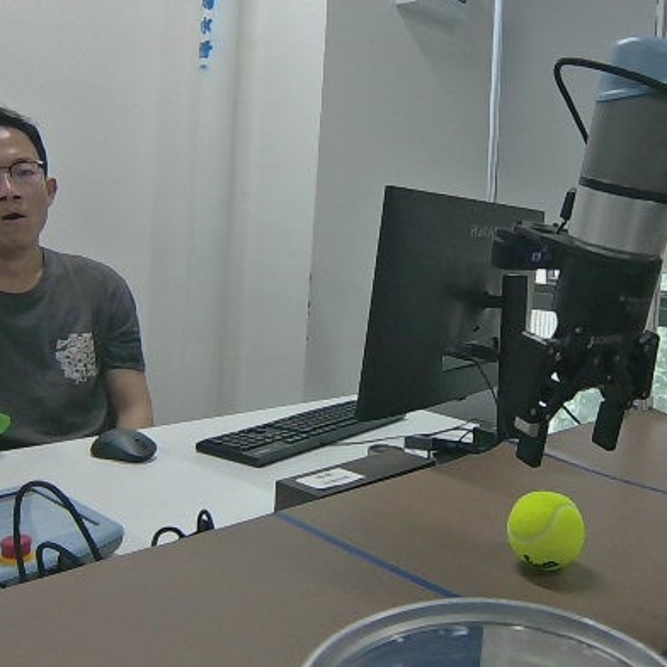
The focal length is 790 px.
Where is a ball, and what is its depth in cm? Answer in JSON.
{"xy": [547, 530], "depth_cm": 67.5}
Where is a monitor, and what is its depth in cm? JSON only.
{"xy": [436, 317], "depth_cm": 116.9}
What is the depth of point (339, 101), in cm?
247.0
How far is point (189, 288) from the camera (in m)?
2.62
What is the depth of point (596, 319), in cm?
58.5
